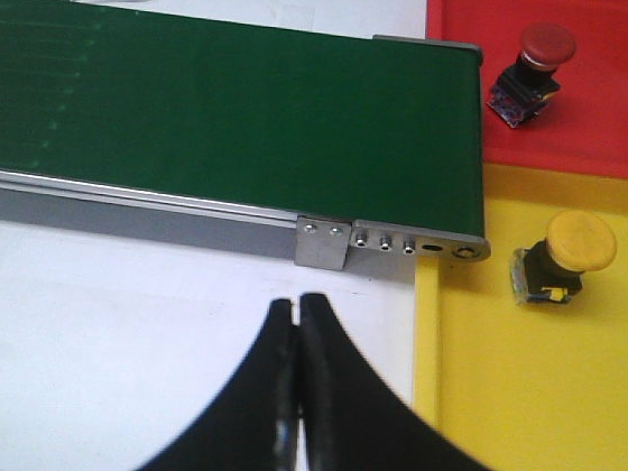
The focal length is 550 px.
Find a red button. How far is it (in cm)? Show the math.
Location: (547, 44)
Edge pixels: (523, 31), (571, 55)
Span in the image = sqrt((571 - 523)^2 + (55 - 31)^2) = 54 px
Actual span: about 3.7 cm
Depth = focal length * actual span / span in the image = 550 * 3.7 / 54 = 37.7 cm
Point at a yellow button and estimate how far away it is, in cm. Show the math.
Location: (580, 240)
Edge pixels: (581, 211), (581, 271)
Span in the image = 271 - 211 = 60 px
Actual span: about 3.6 cm
Depth = focal length * actual span / span in the image = 550 * 3.6 / 60 = 33.0 cm
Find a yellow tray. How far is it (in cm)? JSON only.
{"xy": [539, 387], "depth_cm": 33.8}
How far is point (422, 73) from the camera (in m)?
0.38
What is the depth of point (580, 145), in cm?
43.4
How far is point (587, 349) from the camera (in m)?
0.35
